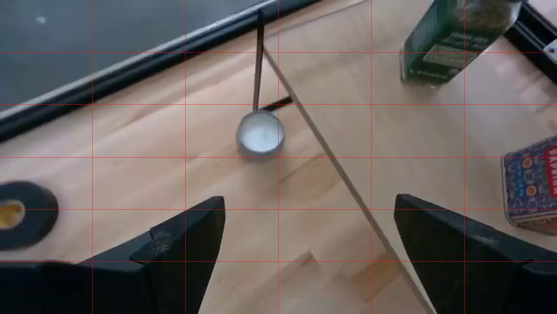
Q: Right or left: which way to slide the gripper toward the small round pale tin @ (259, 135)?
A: left
